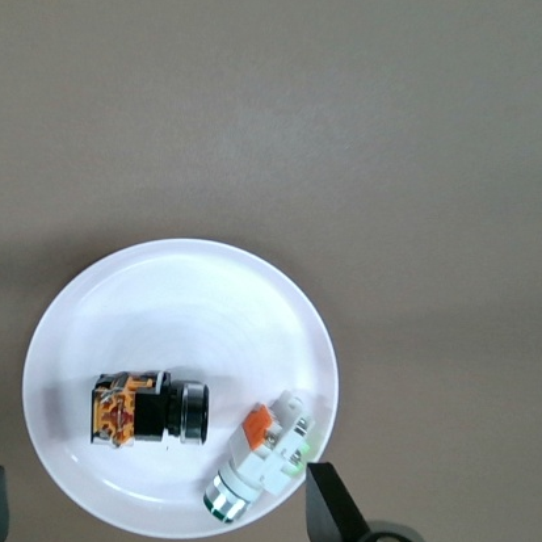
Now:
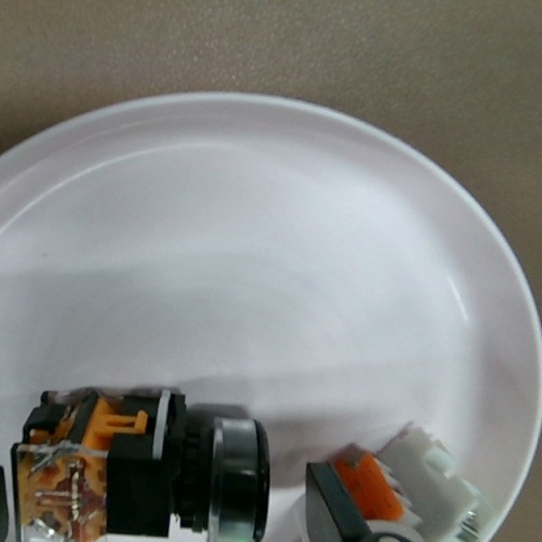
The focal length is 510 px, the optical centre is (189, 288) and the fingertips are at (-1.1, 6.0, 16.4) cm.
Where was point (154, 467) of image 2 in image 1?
[156, 397]
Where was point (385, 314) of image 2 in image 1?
[266, 333]
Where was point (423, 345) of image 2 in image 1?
[285, 348]
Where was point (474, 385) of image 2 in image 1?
[311, 368]
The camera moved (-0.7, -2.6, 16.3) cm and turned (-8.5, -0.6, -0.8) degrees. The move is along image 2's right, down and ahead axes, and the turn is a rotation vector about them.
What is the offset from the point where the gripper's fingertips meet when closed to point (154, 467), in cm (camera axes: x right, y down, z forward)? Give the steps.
Match in image 1: (156, 397)
Lens distortion: small
With the camera's turn undone = (156, 397) rotated by (8.5, 0.6, 0.8) degrees = (161, 319)
Parallax in y = 319 - 467 = -148 px
Pixels from centre = 319 - 288 = 31 px
Depth = (focal length * move down - pixels from centre * move ahead) / parallax = (510 * (-2.6) - 31 * 16.3) / (-148) = (-1326 - 505.3) / (-148) = -1831.3 / (-148) = 12.4 cm
Right of the camera = (x - centre x) * depth / focal length = (154 - 189) * 12.4 / 510 = -0.9 cm
Down from the camera = (y - centre y) * depth / focal length = (467 - 288) * 12.4 / 510 = 4.4 cm
From the fingertips = (right, down, depth) - fingertips = (-0.9, 4.4, 12.4) - (-1.1, 6.0, 16.4) = (0.2, -1.6, -4.0) cm
Would the fingertips close on that exact spot? no
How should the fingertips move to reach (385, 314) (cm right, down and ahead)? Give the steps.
Match in image 1: (266, 333)
Lens distortion: small
With the camera's turn undone = (266, 333) rotated by (8.5, 0.6, 0.8) degrees = (271, 258)
Parallax in x = 271 - 385 = -114 px
Pixels from centre = 271 - 189 = 82 px
Depth = (focal length * move right - pixels from centre * move ahead) / parallax = (510 * (-0.7) - 82 * 16.3) / (-114) = (-357 - 1336.6) / (-114) = -1693.6 / (-114) = 14.9 cm
Right of the camera = (x - centre x) * depth / focal length = (385 - 189) * 14.9 / 510 = 5.7 cm
Down from the camera = (y - centre y) * depth / focal length = (314 - 288) * 14.9 / 510 = 0.8 cm
From the fingertips = (right, down, depth) - fingertips = (5.7, 0.8, 14.9) - (-1.1, 6.0, 16.4) = (6.8, -5.2, -1.5) cm
Would the fingertips close on that exact spot? no
